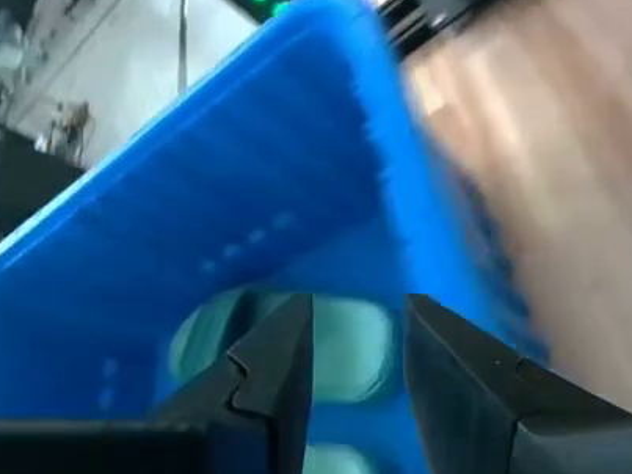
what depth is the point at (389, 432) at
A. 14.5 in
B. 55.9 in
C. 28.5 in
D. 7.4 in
A

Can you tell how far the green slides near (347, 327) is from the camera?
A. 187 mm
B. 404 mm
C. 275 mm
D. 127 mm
B

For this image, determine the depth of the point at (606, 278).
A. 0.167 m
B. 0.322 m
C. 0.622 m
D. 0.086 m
B

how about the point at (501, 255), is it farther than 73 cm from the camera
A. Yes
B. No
B

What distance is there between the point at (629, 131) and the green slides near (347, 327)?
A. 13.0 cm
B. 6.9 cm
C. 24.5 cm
C

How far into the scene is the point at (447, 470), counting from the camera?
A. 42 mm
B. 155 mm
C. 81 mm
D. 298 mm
C

